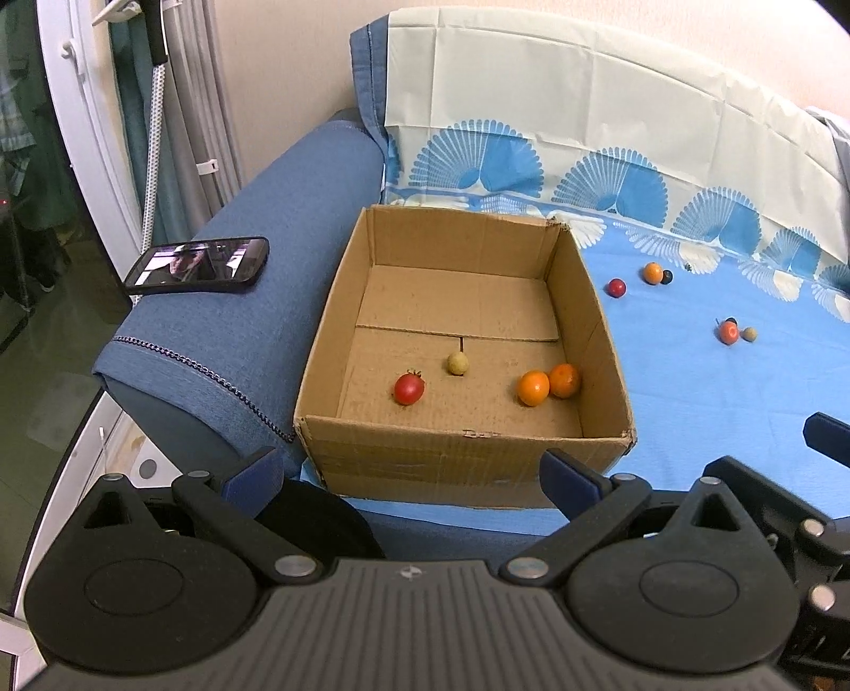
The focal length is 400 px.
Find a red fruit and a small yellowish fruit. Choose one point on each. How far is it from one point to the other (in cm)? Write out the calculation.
Red fruit: at (408, 388), depth: about 41.6 cm
Small yellowish fruit: at (458, 363), depth: about 45.0 cm
Difference across the image: about 6.2 cm
Depth difference = 45.0 - 41.6 = 3.4 cm
Total distance = sqrt(difference across the image^2 + depth difference^2) = sqrt(6.2^2 + 3.4^2) = 7.1 cm
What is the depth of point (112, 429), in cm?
88.4
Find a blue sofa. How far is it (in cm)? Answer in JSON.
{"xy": [228, 298], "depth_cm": 35.0}
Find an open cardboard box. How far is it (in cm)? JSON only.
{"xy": [467, 457], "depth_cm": 31.2}
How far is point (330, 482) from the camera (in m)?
0.367
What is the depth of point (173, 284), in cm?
33.7
